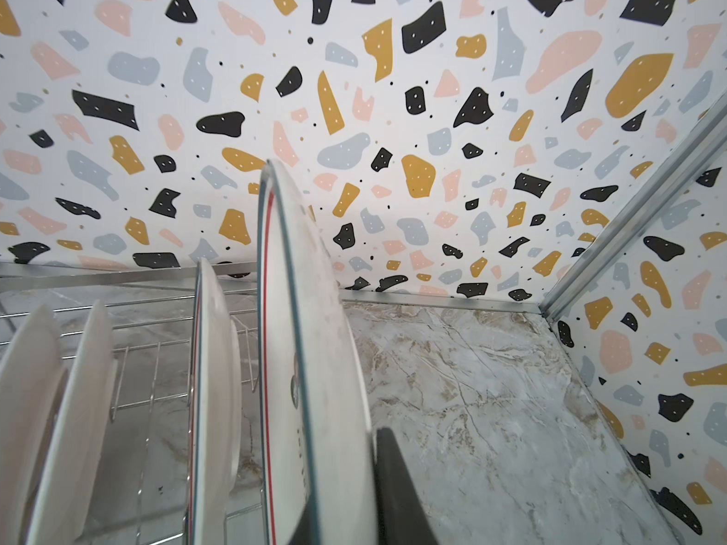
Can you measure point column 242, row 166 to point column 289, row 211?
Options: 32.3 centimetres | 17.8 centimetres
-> 32.3 centimetres
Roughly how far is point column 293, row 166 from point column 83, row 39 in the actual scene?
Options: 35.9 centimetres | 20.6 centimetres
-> 20.6 centimetres
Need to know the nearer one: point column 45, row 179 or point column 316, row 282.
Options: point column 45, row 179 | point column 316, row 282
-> point column 316, row 282
